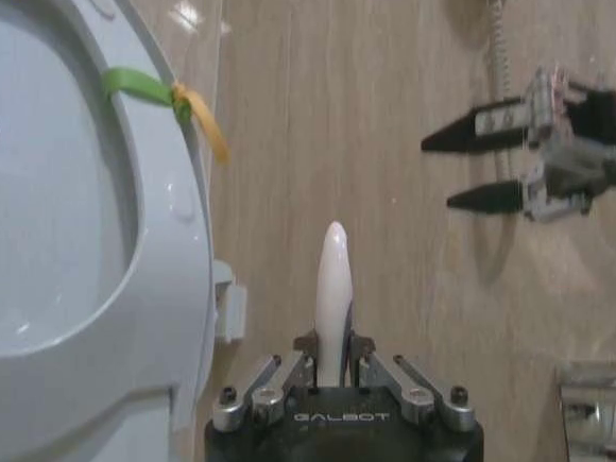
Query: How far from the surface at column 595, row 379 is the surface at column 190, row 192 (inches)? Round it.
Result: 21
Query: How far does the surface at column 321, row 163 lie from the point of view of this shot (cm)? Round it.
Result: 77
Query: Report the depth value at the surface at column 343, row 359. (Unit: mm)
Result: 184
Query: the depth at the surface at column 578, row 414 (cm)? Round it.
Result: 40
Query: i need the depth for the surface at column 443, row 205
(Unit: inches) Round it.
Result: 24
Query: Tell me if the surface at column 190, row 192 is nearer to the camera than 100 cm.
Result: yes
